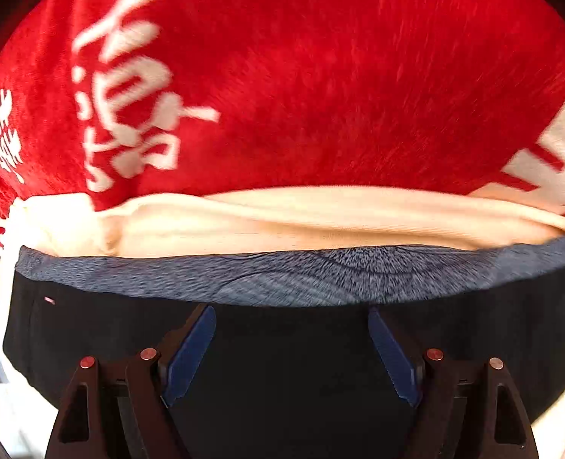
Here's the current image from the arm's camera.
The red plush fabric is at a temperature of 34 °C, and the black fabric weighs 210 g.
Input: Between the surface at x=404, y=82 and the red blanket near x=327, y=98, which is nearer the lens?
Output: The surface at x=404, y=82
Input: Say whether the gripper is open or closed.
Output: The gripper is open, with a wide gap between its two fingers.
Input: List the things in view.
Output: In view are a red plush fabric with pale characters, a cream-coloured fabric, a black and grey-blue piece of fabric, and the two gripper fingers with blue pads.
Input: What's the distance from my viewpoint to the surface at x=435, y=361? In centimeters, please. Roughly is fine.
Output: 6 cm
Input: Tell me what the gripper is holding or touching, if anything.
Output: The gripper isn't holding anything, though its fingers are over the dark fabric and may be touching it.
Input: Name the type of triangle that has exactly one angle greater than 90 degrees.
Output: It is called an obtuse triangle.
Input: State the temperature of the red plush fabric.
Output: The red plush fabric is at 34 °C.
